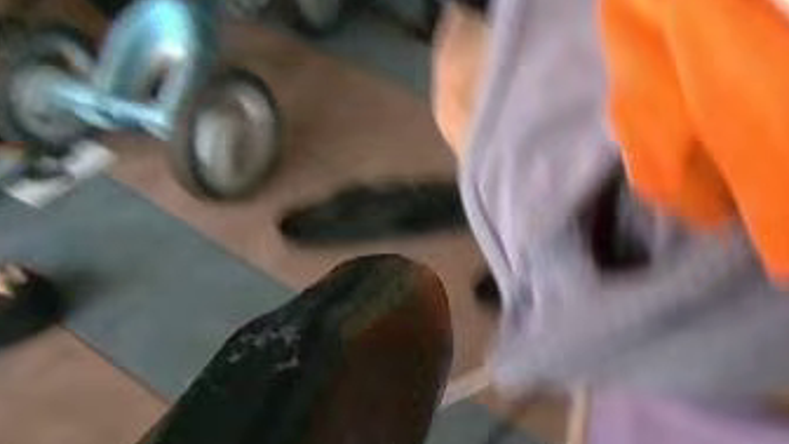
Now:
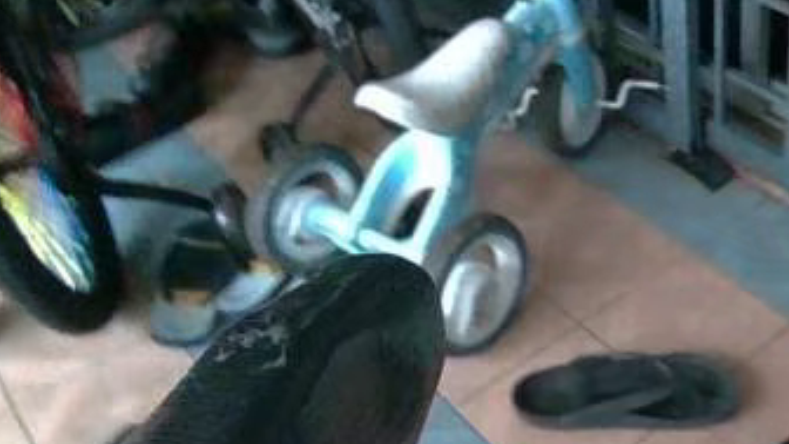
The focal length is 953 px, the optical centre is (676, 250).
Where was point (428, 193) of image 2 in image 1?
[172, 60]
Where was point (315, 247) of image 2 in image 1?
[59, 123]
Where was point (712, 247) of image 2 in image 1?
hidden
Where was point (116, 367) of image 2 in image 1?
out of view
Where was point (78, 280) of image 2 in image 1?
out of view
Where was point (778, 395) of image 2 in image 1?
hidden
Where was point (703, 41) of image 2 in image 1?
out of view
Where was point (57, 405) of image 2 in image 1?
out of view
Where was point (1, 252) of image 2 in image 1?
out of view
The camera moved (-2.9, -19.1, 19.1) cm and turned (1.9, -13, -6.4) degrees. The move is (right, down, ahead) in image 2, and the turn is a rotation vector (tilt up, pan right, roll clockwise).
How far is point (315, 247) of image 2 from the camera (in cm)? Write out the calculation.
Match in image 1: (59, 123)
Lens distortion: small
Corrected for the turn = (59, 123) rotated by (-1.9, 13, 6.4) degrees = (346, 118)
Parallax in y = 118 - 247 = -129 px
Pixels from centre = 118 - 250 = -132 px
Depth = (focal length * move down - pixels from centre * move ahead) / parallax = (953 * (-19.1) - (-132) * 19.1) / (-129) = (-18202.3 - (-2521.2)) / (-129) = -15681.1 / (-129) = 121.6 cm
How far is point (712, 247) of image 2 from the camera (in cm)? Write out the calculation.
Match in image 1: hidden, so can't triangulate
Estimated depth: about 126.4 cm
